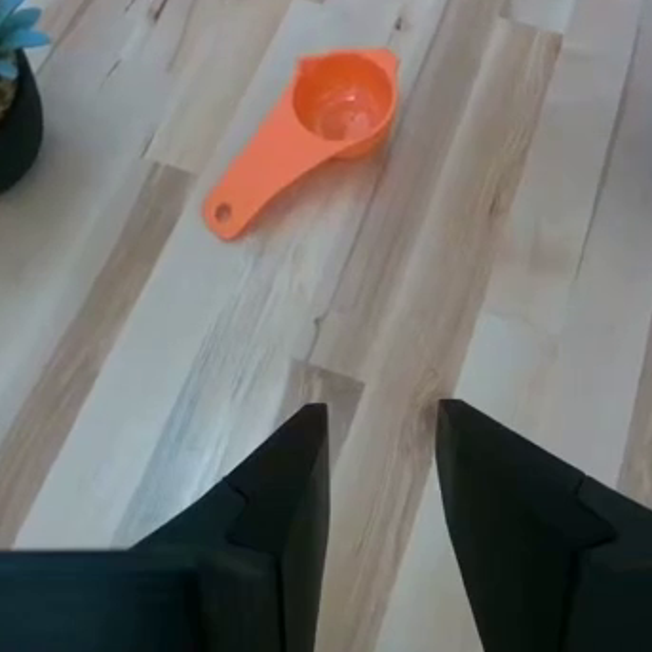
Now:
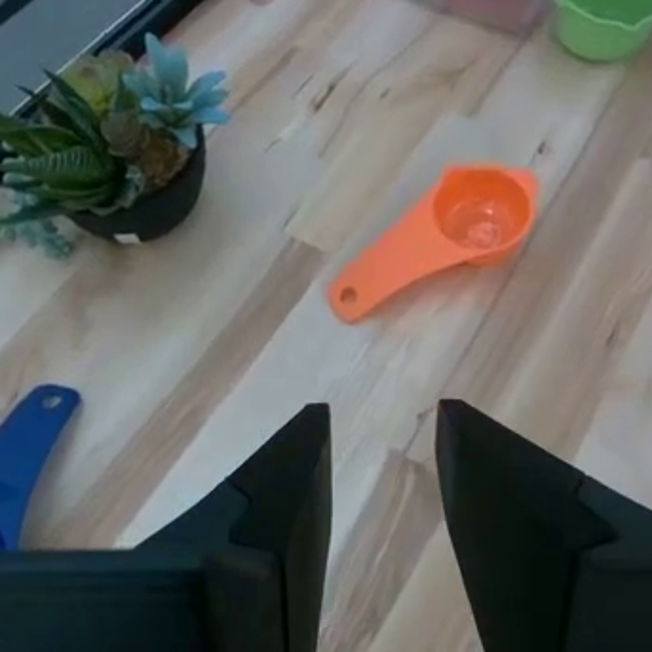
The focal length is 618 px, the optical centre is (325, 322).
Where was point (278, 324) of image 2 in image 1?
[156, 256]
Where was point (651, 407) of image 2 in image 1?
[538, 268]
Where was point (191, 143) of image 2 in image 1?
[11, 74]
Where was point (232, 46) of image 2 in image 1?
out of view
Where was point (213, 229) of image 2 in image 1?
[67, 168]
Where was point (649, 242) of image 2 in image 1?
[517, 104]
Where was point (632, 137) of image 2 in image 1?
out of view
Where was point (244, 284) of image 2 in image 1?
[112, 221]
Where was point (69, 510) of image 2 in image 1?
out of view
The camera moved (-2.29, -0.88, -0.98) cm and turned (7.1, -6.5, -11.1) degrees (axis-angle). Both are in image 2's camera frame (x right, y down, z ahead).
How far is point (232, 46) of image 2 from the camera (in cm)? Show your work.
Match in image 1: out of view, so can't triangulate
Depth by eye ≈ 48.0 cm
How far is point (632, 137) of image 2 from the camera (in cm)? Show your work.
Match in image 1: out of view, so can't triangulate
Depth by eye ≈ 42.4 cm
